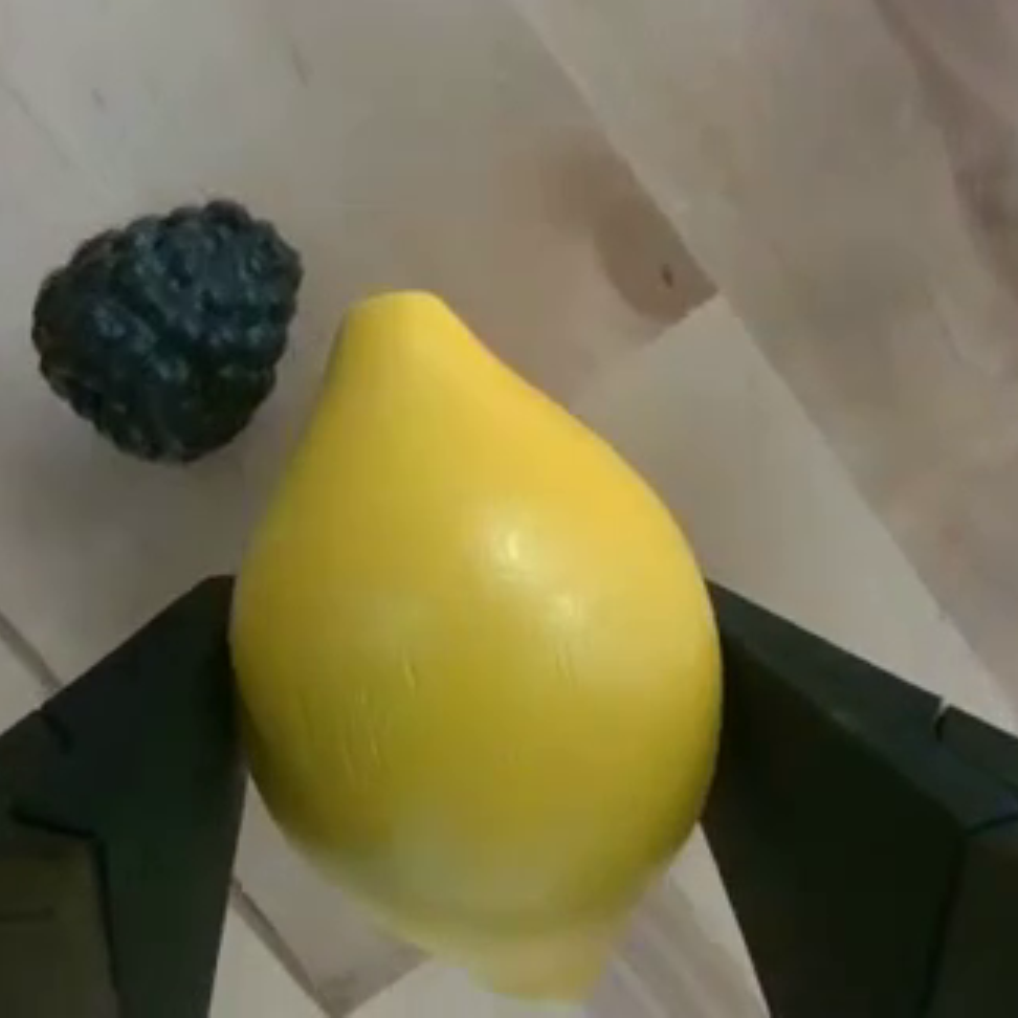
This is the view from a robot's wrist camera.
Input: Identify which is larger in the physical world, the yellow lemon or the blackberry.
Output: The yellow lemon
Input: The yellow lemon is the target. Which way does the blackberry have to move in the image to reach it, right or left?
Output: Right
Input: Vertically in the image, from the blackberry to the yellow lemon: up or down?
Output: Down
